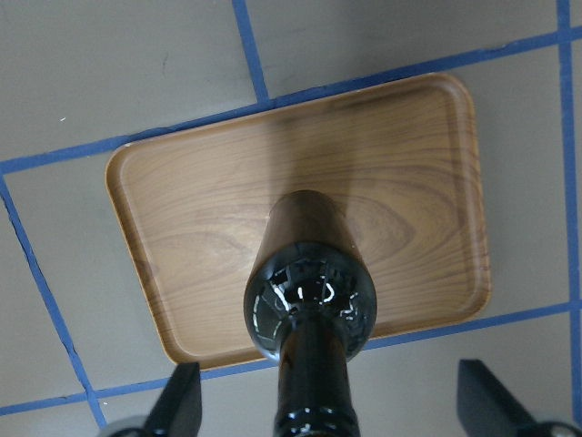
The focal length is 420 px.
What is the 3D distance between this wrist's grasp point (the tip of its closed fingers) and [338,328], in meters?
0.03

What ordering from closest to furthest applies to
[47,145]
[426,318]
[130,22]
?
[130,22] < [47,145] < [426,318]

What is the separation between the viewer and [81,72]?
340mm

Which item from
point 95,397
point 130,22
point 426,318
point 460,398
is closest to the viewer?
point 460,398

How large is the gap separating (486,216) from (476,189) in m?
0.03

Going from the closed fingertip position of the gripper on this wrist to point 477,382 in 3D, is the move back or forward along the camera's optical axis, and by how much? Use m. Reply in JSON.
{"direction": "back", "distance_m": 0.030}

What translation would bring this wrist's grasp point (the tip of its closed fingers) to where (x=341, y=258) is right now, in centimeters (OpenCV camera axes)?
(1.1, -3.8, 5.0)

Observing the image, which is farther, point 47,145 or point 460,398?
point 47,145

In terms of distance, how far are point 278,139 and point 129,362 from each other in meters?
0.27

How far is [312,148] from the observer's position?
35.4cm

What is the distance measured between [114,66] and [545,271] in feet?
1.37

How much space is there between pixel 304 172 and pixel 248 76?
90 mm

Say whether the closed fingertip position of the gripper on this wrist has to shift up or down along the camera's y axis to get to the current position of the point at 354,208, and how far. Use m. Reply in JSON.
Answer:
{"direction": "up", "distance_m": 0.066}

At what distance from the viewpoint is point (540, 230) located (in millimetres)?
375

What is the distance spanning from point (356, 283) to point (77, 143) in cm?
27.8

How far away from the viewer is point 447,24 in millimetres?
327

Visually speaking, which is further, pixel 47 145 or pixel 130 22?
pixel 47 145

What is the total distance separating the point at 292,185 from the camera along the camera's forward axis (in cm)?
36.3

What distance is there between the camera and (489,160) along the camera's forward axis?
14.08 inches

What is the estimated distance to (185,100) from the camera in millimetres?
345

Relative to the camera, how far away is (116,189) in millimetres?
365

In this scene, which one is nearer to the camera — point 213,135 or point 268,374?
point 213,135

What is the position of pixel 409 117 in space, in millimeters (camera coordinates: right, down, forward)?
(94, -82, 345)

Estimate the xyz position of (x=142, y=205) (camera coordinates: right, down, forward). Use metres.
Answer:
(-0.134, -0.011, 0.369)

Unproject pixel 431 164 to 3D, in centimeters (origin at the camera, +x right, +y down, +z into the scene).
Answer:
(11.5, -4.5, 35.6)

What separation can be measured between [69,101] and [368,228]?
0.27 meters

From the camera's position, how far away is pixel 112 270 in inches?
15.35
